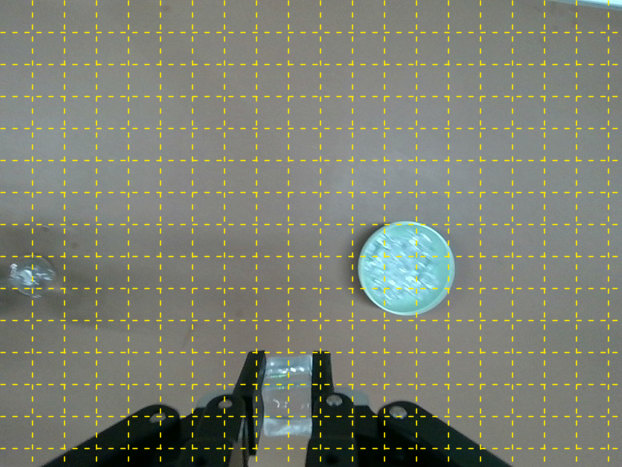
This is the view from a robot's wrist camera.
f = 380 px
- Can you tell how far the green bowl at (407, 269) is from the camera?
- Close to 56.2 cm.
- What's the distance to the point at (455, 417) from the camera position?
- Approximately 61.0 cm.
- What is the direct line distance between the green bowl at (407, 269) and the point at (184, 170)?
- approx 37.1 cm
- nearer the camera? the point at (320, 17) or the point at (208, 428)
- Looks like the point at (208, 428).
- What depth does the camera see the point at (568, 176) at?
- It's 57.4 cm away.
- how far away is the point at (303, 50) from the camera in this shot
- The point at (303, 50) sits about 56.3 cm away.
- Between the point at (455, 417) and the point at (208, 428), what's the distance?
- About 62.0 cm, straight-line.
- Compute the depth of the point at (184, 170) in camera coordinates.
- 58.1 cm or so.
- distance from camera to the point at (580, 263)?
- It's 58.6 cm away.
